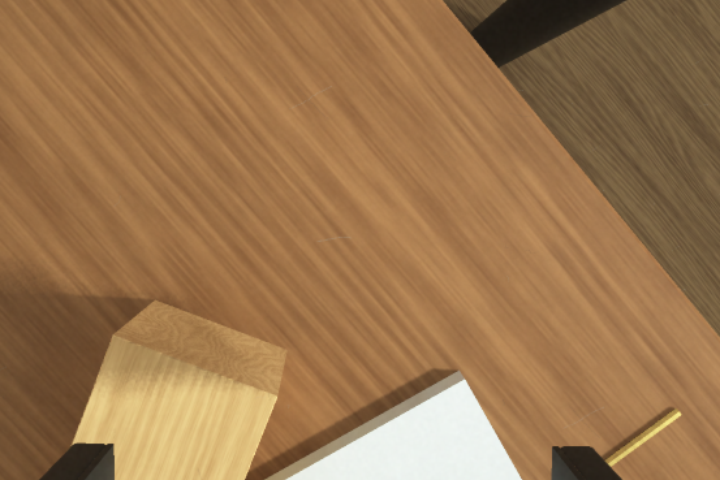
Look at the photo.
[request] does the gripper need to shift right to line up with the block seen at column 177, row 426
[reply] No.
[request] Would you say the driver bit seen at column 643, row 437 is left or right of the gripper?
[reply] To reach the driver bit seen at column 643, row 437, the hand has to go right.
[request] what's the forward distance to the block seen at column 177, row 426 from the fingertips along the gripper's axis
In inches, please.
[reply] Only counting the approach direction, the block seen at column 177, row 426 is forward of the fingertip plane by 1.8 inches.
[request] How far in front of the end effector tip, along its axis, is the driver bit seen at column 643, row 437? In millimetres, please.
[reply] Moving straight along its axis, the tool tip reaches the level of the driver bit seen at column 643, row 437 after 88 millimetres.
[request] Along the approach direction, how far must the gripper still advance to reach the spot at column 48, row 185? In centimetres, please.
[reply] The forward offset of the spot at column 48, row 185 from the gripper's fingertips along the gripper's axis is 8.5 centimetres.
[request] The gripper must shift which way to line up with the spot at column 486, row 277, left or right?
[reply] With the gripper as reference, the spot at column 486, row 277 sits to the right.
